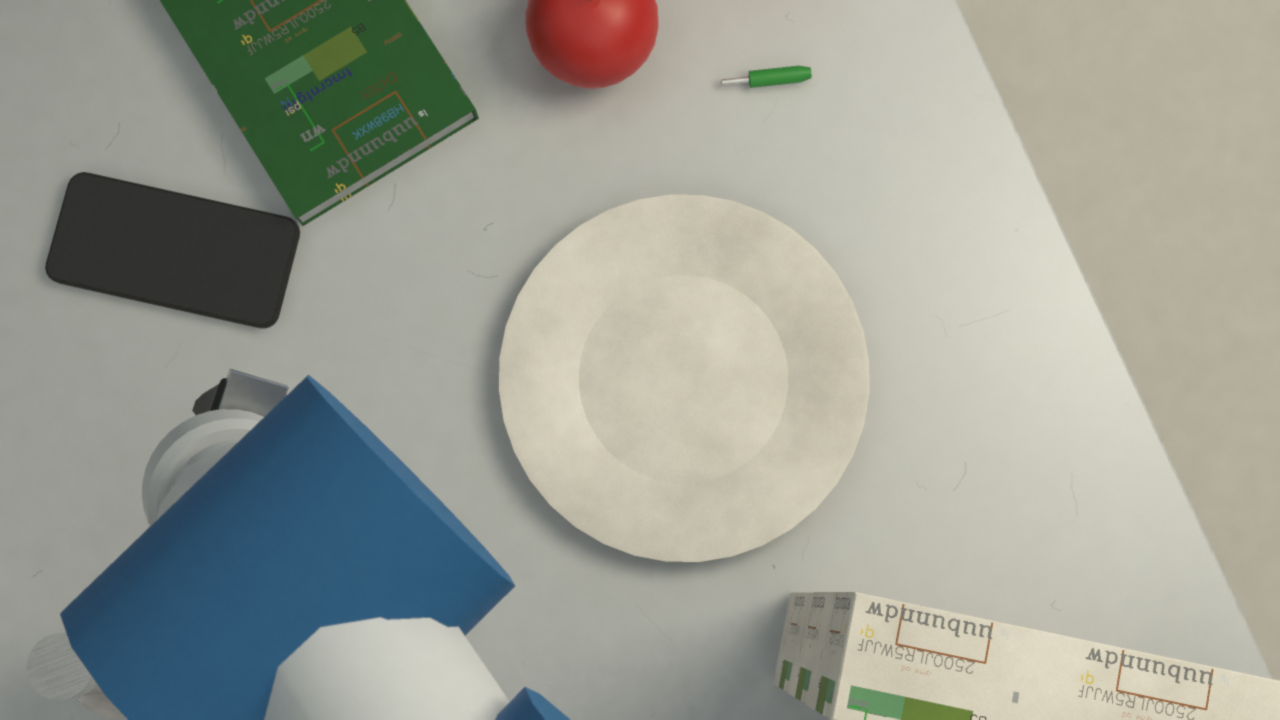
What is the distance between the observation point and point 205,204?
1.010 m

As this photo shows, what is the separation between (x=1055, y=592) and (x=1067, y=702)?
300mm

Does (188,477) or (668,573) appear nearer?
(188,477)

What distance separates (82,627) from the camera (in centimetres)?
47.7

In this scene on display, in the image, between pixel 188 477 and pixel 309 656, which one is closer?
pixel 309 656

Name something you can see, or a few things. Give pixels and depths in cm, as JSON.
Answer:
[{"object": "plug", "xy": [772, 76], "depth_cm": 102.1}]

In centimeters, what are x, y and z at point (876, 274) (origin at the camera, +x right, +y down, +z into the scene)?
(14.5, -5.2, 101.5)

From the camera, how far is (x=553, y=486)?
0.980 meters

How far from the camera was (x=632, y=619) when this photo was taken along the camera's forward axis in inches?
38.77

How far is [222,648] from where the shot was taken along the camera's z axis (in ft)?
1.523

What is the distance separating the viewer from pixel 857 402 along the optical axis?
0.987 metres

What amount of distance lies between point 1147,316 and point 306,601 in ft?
4.416

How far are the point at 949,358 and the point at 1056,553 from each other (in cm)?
13.3

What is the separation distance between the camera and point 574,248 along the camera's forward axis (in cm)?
100.0

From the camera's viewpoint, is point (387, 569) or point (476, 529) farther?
point (476, 529)

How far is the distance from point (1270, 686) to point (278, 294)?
59.9cm

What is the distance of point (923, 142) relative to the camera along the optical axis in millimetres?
1027

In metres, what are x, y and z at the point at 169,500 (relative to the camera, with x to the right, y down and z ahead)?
(-0.158, 0.047, 0.554)
